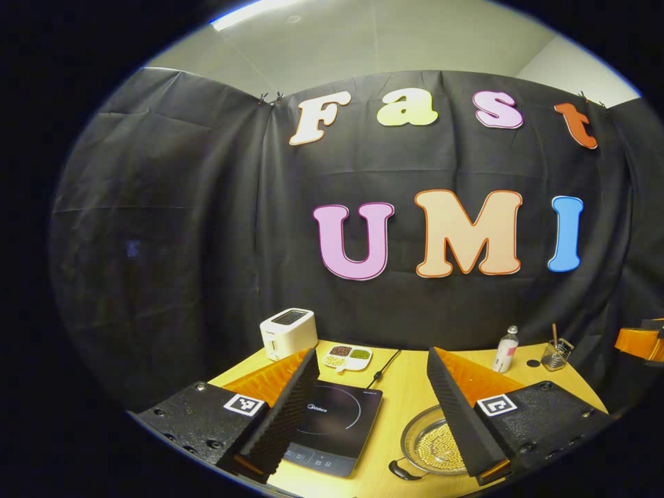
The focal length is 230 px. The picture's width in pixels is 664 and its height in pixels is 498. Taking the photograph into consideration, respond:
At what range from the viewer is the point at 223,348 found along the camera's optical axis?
2.647 feet

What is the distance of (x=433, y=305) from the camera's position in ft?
2.095

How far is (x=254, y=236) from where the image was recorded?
961 millimetres

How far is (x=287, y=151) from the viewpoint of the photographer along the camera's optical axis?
877mm

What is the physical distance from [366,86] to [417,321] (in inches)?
42.50

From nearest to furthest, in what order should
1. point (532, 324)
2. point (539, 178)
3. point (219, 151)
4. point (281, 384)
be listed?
point (281, 384), point (539, 178), point (532, 324), point (219, 151)

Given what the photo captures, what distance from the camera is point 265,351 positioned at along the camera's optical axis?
2.450 ft

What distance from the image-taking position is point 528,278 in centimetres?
48.3

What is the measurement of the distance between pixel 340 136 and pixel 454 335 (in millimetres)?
918

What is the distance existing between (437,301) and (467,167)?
0.498 meters

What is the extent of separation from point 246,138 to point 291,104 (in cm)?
30.0

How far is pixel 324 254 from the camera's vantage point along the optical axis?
817mm

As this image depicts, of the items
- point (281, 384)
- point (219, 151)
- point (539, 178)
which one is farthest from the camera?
point (219, 151)

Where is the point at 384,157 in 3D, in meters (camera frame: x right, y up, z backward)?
(0.163, 0.350, -0.668)

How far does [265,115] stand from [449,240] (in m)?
1.111

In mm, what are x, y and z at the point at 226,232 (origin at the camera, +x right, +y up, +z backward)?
(-446, 80, -854)

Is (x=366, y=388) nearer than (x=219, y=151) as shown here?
Yes

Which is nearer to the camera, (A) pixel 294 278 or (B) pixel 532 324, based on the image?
(B) pixel 532 324

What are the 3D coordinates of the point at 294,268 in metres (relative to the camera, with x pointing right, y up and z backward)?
(-0.151, -0.086, -0.885)

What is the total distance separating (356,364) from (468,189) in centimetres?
72.9

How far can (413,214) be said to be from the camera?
64.0cm

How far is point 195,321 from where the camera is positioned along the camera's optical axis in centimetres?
70.7

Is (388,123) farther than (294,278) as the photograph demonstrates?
No
